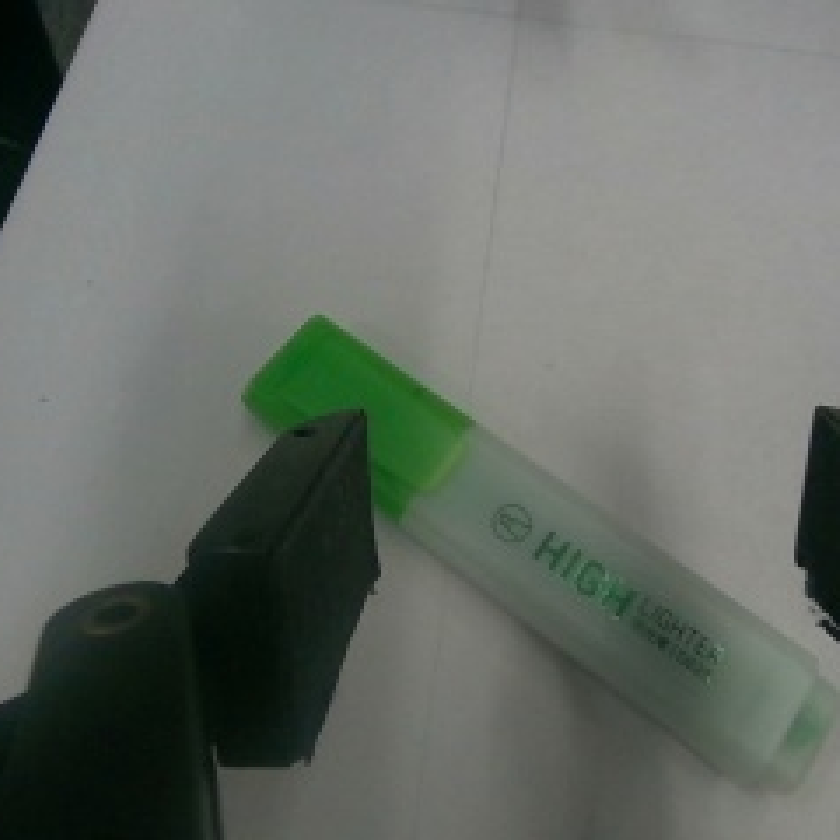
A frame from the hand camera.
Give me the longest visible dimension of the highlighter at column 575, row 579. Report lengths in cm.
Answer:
It measures roughly 12.0 centimetres.
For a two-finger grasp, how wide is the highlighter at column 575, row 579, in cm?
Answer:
Probably around 2.4 centimetres.
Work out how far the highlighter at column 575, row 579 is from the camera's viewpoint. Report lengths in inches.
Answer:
5.2 inches or so.
